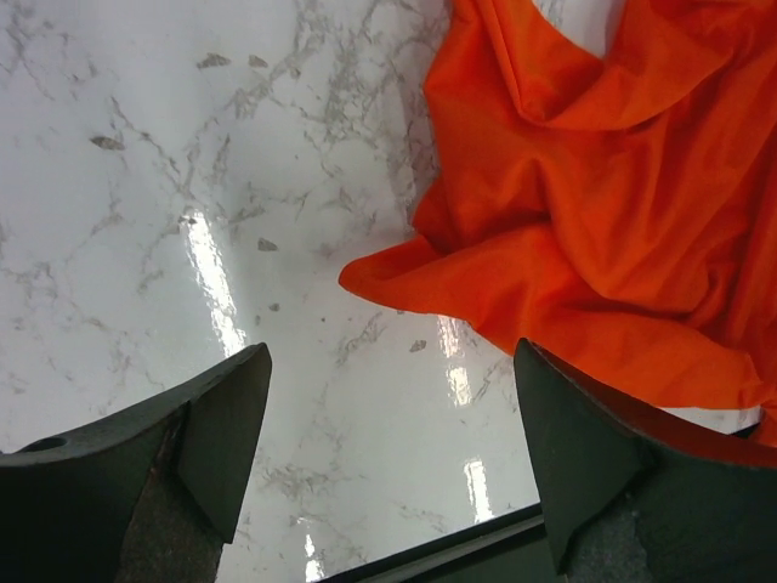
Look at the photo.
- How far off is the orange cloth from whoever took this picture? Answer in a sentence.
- By my estimate, the orange cloth is 10.3 in from the camera.
